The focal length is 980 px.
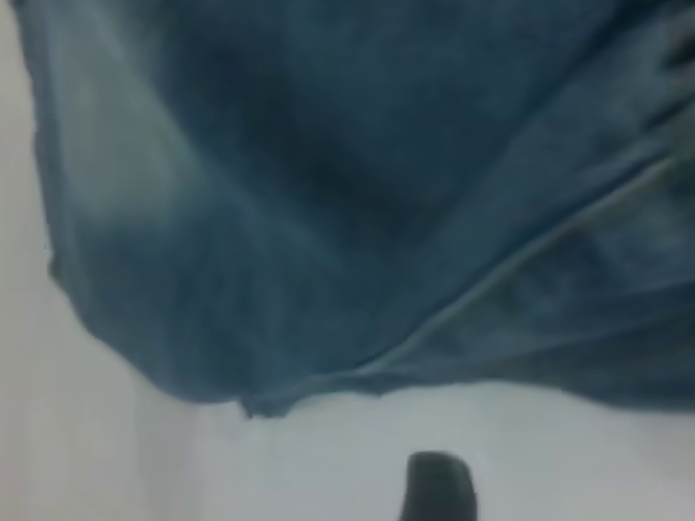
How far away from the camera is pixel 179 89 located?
317mm

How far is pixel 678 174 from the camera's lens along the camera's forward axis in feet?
0.493

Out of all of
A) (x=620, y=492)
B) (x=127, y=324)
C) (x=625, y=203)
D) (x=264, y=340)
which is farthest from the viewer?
(x=127, y=324)

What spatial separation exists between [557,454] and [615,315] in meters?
0.065

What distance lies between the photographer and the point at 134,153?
0.383 m

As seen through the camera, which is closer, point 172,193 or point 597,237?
point 597,237

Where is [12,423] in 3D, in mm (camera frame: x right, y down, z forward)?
(-255, 124, 748)

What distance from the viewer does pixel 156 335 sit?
39.0 centimetres

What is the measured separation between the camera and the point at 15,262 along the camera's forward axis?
64.4 centimetres

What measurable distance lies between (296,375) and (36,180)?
1.040ft

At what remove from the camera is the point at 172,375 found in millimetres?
379

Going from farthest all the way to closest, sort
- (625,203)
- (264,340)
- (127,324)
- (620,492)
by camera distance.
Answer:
(127,324)
(264,340)
(620,492)
(625,203)

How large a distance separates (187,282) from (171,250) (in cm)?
1.7

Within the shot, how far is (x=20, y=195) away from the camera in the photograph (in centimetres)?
59.8

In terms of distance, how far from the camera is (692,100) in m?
0.146

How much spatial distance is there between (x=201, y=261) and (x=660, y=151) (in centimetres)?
21.8

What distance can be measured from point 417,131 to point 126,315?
0.227 meters

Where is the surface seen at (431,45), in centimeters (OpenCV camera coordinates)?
(1.9, -4.9, 22.3)

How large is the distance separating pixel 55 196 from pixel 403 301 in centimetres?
31.6

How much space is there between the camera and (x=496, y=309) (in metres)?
0.199

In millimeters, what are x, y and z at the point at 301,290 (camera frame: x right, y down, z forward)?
(-13, 9, 280)

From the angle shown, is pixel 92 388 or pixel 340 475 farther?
pixel 92 388

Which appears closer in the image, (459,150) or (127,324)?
(459,150)
